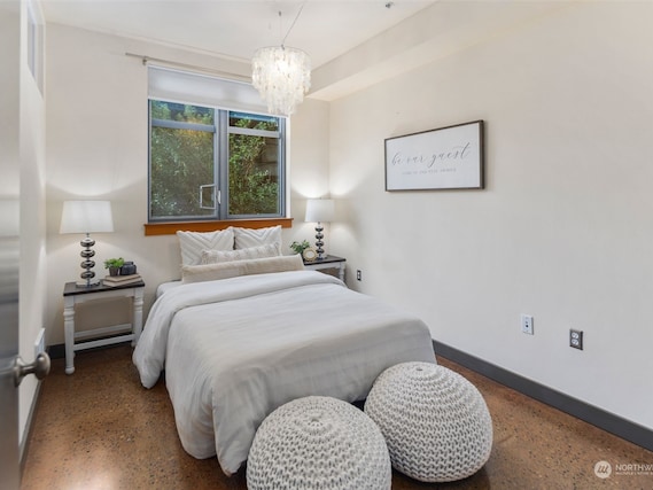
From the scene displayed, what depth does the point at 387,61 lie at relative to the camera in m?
3.17

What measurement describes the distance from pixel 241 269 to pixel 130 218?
1.10m

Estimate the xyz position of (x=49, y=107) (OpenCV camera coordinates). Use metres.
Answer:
(-2.15, -1.07, 2.88)

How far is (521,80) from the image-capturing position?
99.8 inches

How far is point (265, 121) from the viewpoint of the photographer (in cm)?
409

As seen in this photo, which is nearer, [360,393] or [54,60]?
[360,393]

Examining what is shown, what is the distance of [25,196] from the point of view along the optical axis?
2004 millimetres

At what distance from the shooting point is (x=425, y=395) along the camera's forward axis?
5.65ft

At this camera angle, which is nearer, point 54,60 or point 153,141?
point 54,60

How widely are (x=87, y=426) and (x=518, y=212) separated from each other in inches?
116

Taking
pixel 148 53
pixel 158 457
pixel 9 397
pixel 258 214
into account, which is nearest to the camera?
pixel 9 397

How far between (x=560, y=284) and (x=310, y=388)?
1667 millimetres

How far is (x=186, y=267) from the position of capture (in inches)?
119

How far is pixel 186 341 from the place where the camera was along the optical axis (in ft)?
6.82

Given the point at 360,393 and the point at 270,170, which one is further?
the point at 270,170

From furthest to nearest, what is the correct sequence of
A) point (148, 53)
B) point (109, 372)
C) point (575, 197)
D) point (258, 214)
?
point (258, 214), point (148, 53), point (109, 372), point (575, 197)

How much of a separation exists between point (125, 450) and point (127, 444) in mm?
46

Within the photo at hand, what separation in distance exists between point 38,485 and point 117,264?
170 cm

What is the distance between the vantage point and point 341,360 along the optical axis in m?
1.95

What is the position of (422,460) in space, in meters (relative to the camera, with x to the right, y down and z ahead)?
(0.41, 0.93, 1.65)

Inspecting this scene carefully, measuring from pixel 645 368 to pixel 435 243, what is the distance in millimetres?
1529

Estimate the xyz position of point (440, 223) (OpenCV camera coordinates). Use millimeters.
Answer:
(923, -179, 3154)

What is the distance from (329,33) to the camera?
319cm
